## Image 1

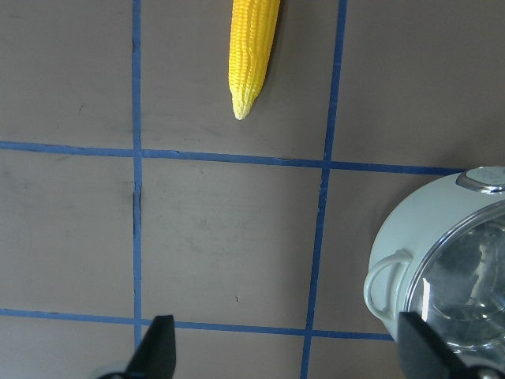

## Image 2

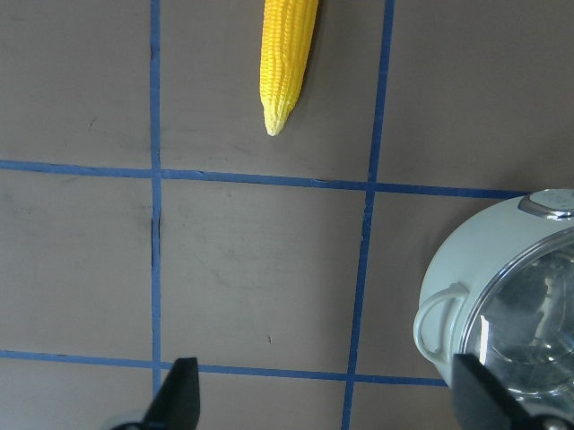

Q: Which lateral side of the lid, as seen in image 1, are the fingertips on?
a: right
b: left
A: b
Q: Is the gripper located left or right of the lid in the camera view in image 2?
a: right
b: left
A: b
